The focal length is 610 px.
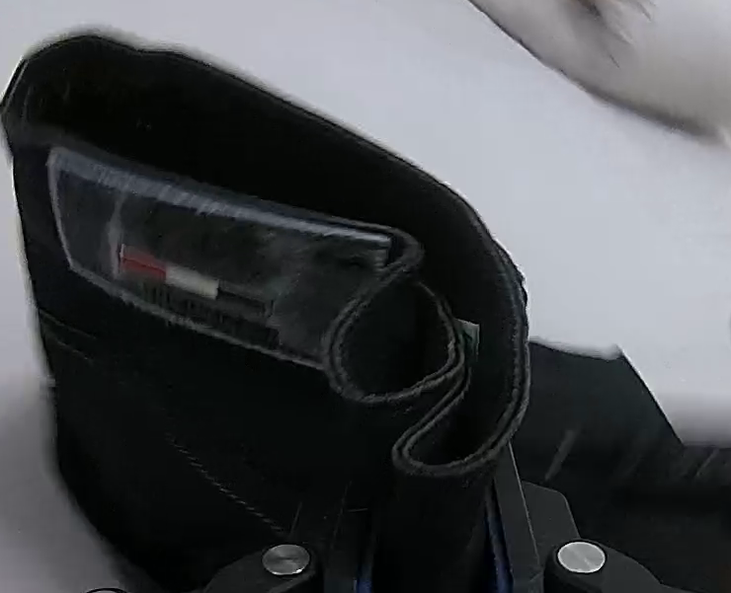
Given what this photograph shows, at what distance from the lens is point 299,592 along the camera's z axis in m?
0.080

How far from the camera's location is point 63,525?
11.22 inches

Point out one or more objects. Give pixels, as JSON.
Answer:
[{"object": "pants", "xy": [214, 379]}]

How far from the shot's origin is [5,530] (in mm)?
270

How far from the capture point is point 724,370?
64.8 cm

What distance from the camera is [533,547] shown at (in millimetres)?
85

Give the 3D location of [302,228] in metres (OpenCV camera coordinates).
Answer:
(-0.012, -0.012, 0.112)

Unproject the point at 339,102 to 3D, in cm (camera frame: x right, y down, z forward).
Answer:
(-3.6, -24.4, 74.3)

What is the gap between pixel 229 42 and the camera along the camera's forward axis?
2.486ft

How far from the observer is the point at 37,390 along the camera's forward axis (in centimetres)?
33.6

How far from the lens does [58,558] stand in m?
0.270
